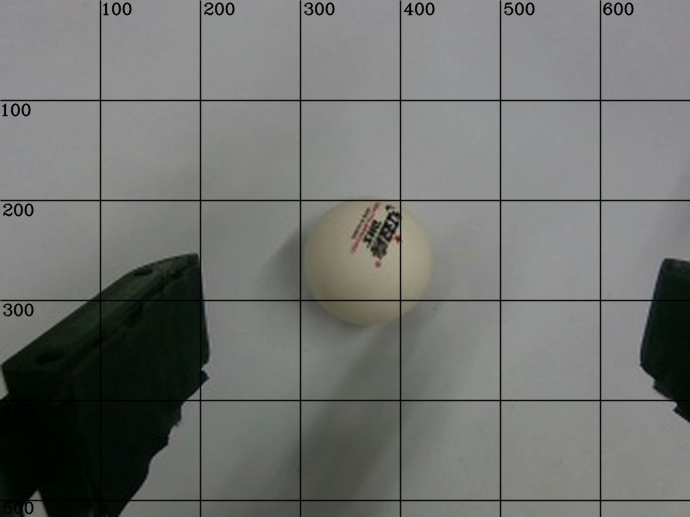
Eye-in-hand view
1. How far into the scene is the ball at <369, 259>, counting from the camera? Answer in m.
I'd say 0.128 m.
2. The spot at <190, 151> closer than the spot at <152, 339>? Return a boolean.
False
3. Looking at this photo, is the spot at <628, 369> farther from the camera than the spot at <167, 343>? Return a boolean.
True
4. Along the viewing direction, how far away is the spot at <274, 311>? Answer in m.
Around 0.159 m.
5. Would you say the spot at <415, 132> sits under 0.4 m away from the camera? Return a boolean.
True
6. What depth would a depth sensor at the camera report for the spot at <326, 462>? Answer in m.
Estimated at 0.145 m.
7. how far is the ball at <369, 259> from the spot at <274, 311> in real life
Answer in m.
approx 0.047 m
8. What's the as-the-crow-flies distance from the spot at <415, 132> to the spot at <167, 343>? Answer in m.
Looks like 0.139 m.
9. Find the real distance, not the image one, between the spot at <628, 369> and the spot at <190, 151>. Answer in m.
Best guess: 0.179 m.
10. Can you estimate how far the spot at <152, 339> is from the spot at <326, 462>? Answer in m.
That's roughly 0.089 m.
